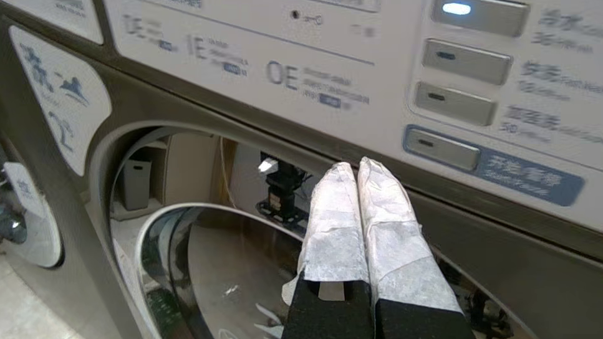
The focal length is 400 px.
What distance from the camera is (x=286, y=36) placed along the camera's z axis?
0.547 ft

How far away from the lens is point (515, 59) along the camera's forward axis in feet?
0.39

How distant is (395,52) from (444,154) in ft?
0.14

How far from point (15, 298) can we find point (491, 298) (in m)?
1.43

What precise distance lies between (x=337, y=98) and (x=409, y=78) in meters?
0.03

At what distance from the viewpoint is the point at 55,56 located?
12.68 inches

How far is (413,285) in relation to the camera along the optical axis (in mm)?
85

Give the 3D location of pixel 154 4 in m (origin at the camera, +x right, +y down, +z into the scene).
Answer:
(-0.072, -0.081, 0.206)

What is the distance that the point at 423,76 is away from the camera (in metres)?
0.14

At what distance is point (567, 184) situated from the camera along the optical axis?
0.13 meters

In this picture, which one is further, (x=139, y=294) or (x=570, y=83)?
(x=139, y=294)

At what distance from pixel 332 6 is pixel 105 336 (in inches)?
40.09

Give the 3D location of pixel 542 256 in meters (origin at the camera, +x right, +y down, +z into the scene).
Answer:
(0.096, 0.035, 0.154)

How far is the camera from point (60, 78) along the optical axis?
1.117 ft

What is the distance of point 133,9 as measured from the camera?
22.1cm

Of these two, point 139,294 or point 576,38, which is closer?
point 576,38

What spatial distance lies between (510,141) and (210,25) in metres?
0.14

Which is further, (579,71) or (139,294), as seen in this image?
(139,294)

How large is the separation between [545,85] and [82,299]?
3.176ft

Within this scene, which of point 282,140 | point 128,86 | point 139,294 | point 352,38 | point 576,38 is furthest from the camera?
point 139,294

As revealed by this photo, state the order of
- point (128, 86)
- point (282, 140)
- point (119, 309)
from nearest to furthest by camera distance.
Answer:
point (282, 140) < point (128, 86) < point (119, 309)

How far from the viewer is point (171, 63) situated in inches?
8.94

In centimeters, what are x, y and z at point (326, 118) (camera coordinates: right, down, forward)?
(1.1, -2.2, 17.9)
